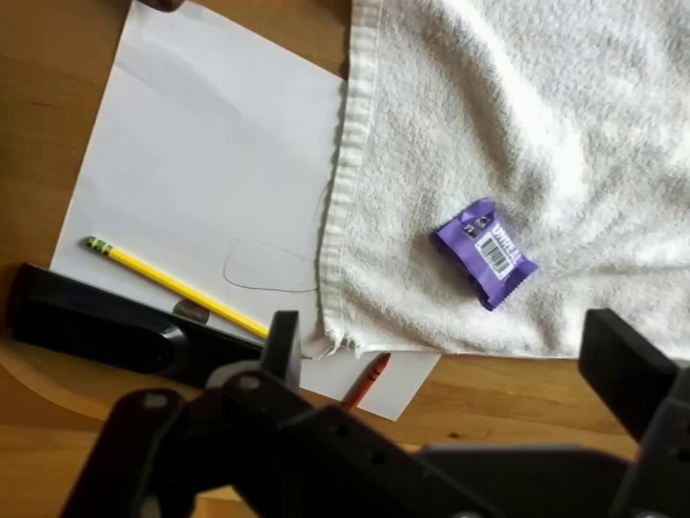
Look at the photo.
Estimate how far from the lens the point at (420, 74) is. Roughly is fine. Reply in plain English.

Estimated at 0.32m.

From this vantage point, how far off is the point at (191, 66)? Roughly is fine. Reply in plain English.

About 0.31m from the camera.

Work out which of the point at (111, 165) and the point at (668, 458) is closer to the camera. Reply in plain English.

The point at (668, 458) is closer to the camera.

